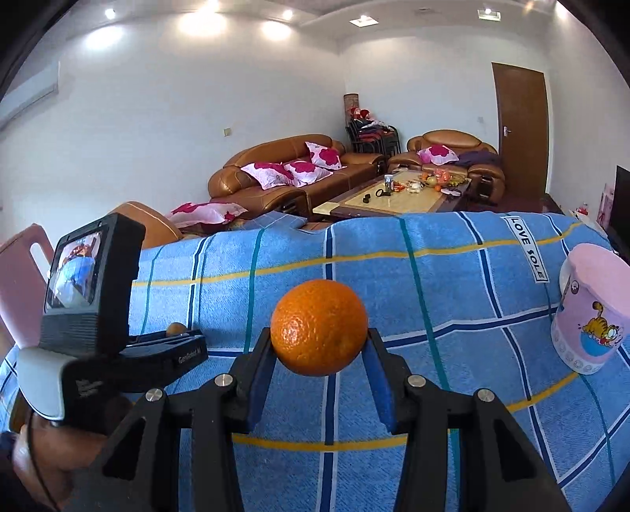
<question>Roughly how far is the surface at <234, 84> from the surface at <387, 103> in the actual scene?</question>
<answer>2459 mm</answer>
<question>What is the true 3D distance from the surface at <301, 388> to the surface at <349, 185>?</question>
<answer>2490 mm</answer>
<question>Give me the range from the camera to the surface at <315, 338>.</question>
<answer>95 mm</answer>
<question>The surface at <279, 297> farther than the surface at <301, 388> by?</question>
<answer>56 mm</answer>
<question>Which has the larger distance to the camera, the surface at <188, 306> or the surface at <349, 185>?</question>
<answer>the surface at <349, 185></answer>
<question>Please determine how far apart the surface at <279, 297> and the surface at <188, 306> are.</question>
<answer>111 mm</answer>
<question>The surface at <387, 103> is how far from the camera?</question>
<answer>3148 mm</answer>
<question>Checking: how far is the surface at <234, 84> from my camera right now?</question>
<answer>2004 mm</answer>
